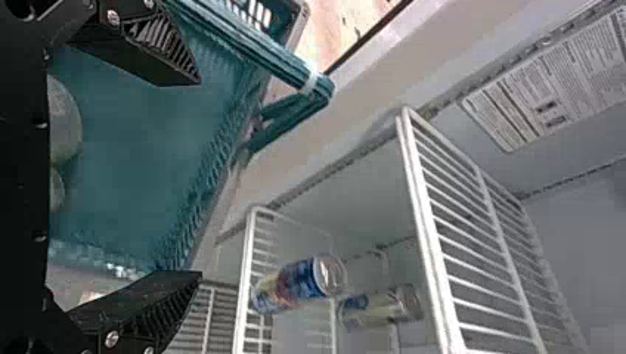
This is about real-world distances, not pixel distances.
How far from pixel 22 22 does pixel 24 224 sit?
0.151ft

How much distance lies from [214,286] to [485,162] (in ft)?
2.441

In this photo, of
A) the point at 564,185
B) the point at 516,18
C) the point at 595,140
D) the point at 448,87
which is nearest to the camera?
the point at 516,18

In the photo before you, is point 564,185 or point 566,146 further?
point 564,185

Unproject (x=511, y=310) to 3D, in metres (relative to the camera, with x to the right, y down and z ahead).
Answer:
(0.198, 0.138, 0.325)

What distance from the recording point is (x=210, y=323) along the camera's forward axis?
2.706 feet

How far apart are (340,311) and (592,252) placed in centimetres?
37.2

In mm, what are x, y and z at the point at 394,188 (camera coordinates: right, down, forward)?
(114, 19, 478)

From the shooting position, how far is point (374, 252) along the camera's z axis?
2.237ft

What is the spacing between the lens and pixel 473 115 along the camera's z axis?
13.98 inches

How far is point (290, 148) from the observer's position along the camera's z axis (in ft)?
1.416

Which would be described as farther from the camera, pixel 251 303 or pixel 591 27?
pixel 251 303

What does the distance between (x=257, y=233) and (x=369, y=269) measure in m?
0.281

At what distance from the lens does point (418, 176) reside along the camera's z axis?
0.278 metres

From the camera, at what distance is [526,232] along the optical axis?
472mm

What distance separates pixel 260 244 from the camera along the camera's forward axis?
19.83 inches

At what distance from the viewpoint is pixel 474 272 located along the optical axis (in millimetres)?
282

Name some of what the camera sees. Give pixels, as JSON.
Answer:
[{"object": "basket", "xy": [133, 155]}]
